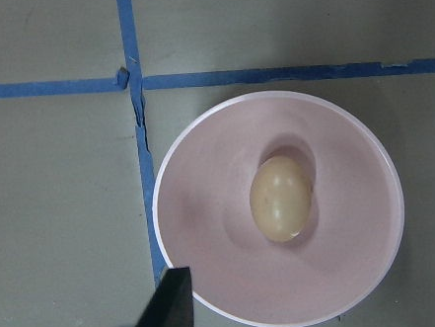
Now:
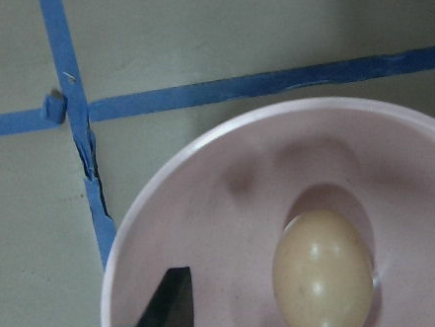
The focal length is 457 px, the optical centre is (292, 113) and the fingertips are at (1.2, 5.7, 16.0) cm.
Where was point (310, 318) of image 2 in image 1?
[270, 222]
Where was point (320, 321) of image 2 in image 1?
[276, 224]
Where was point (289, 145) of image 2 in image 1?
[267, 117]
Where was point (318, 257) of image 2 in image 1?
[278, 185]
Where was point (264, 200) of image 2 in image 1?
[249, 148]
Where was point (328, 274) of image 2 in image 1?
[283, 196]
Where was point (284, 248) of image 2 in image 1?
[258, 178]
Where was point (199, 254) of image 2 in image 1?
[206, 179]
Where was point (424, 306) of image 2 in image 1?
[342, 224]
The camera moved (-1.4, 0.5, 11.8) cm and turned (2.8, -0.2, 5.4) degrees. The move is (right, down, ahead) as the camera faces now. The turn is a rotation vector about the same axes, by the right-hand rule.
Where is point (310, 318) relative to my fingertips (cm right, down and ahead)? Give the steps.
In image 1: (270, 222)
Lens distortion: small
Without the rotation = (270, 222) rotated by (-2.8, 0.2, -5.4) degrees = (283, 247)
Parallax in y = 247 - 318 = -71 px
Pixels from centre = 247 - 113 = 134 px
Depth = (focal length * move down - pixels from centre * move ahead) / parallax = (457 * 0.5 - 134 * 11.8) / (-71) = (228.5 - 1581.2) / (-71) = -1352.7 / (-71) = 19.1 cm
Right of the camera = (x - centre x) * depth / focal length = (310 - 292) * 19.1 / 457 = 0.8 cm
Down from the camera = (y - centre y) * depth / focal length = (318 - 113) * 19.1 / 457 = 8.6 cm
From the fingertips = (right, down, depth) - fingertips = (0.8, 8.6, 19.1) - (1.2, 5.7, 16.0) = (-0.4, 2.9, 3.1) cm
Is that point where the fingertips would close? no
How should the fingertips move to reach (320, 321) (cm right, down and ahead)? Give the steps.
In image 1: (276, 224)
Lens distortion: small
Without the rotation = (276, 224) rotated by (-2.8, 0.2, -5.4) degrees = (289, 249)
Parallax in y = 249 - 321 = -72 px
Pixels from centre = 249 - 113 = 136 px
Depth = (focal length * move down - pixels from centre * move ahead) / parallax = (457 * 0.5 - 136 * 11.8) / (-72) = (228.5 - 1604.8) / (-72) = -1376.3 / (-72) = 19.1 cm
Right of the camera = (x - centre x) * depth / focal length = (320 - 292) * 19.1 / 457 = 1.2 cm
Down from the camera = (y - centre y) * depth / focal length = (321 - 113) * 19.1 / 457 = 8.7 cm
From the fingertips = (right, down, depth) - fingertips = (1.2, 8.7, 19.1) - (1.2, 5.7, 16.0) = (0.0, 3.0, 3.1) cm
Is that point where the fingertips would close? no
